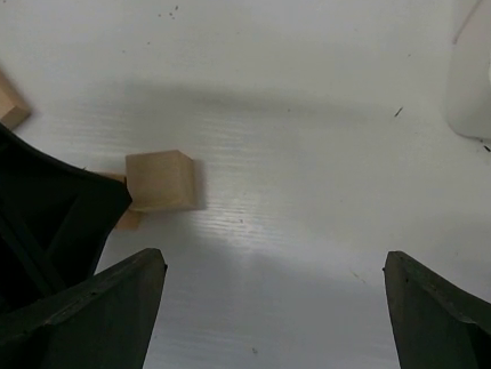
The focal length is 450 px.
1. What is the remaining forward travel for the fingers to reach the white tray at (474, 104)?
The white tray at (474, 104) is 8.2 cm ahead.
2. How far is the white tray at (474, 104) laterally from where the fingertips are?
It comes to 8.8 cm right.
